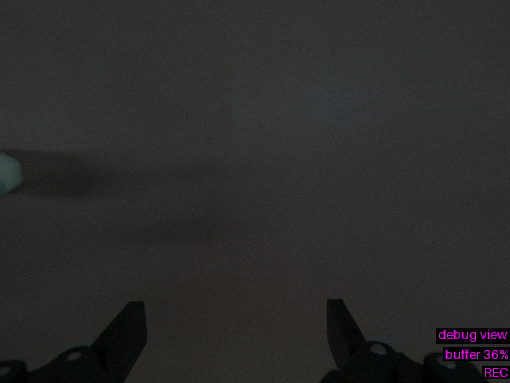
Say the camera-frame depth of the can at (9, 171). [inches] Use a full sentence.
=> The depth of the can at (9, 171) is 19.2 inches.
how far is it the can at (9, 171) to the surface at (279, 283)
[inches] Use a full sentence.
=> The segment joining the can at (9, 171) and the surface at (279, 283) has a length of 19.0 inches.
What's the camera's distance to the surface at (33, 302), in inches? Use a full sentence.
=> The z-distance from the camera to the surface at (33, 302) is 21.9 inches.
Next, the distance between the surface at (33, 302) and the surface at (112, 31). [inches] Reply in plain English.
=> Straight-line distance, the surface at (33, 302) to the surface at (112, 31): 19.4 inches.
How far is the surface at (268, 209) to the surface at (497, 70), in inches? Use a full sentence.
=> The direct distance between the surface at (268, 209) and the surface at (497, 70) works out to 16.8 inches.
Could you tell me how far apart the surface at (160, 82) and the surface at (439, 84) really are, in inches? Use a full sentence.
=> The 3D distance between the surface at (160, 82) and the surface at (439, 84) comes to 17.5 inches.
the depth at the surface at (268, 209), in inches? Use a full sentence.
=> The photo places the surface at (268, 209) at a depth of 20.8 inches.
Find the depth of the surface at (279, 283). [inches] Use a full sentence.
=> The surface at (279, 283) lies at roughly 21.9 inches from the camera.
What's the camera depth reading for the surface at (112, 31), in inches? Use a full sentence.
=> Looking through the camera, the surface at (112, 31) is about 18.5 inches away.
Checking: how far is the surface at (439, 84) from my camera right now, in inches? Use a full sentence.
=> In camera coordinates, the surface at (439, 84) has a depth of 19.3 inches.
